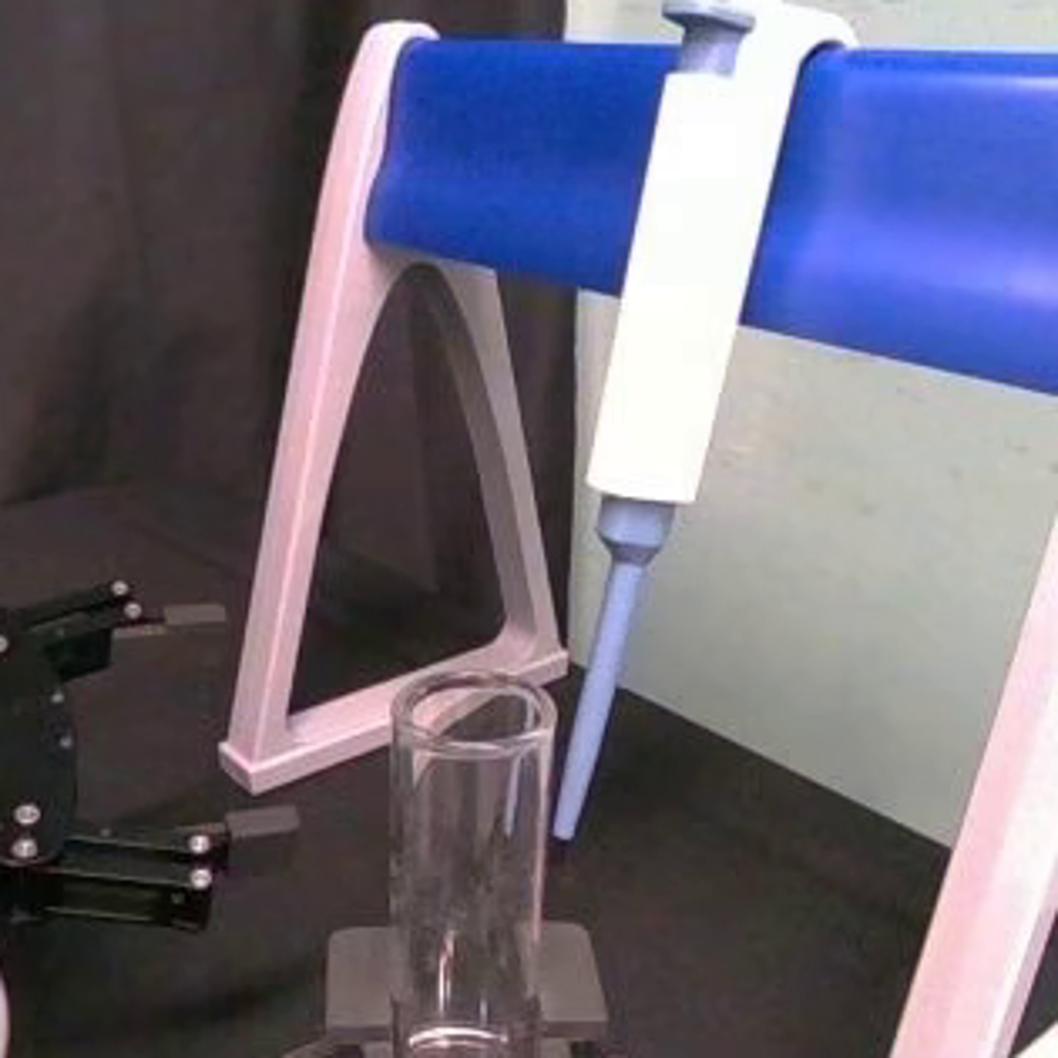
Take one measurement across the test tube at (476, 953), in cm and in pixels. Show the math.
Actual size: about 1.5 cm
Endpoints: (397, 953), (535, 954)
Size in pixels = sqrt((535 - 397)^2 + (954 - 953)^2) = 138 px
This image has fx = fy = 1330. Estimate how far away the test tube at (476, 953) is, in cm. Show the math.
Distance = focal length * actual size / size in pixels = 1330 * 1.5 / 138 = 14.5 cm
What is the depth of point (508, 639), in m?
0.59
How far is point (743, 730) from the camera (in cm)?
93.1
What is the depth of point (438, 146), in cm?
42.7
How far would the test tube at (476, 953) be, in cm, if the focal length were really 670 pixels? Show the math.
Distance = focal length * actual size / size in pixels = 670 * 1.5 / 138 = 7.3 cm
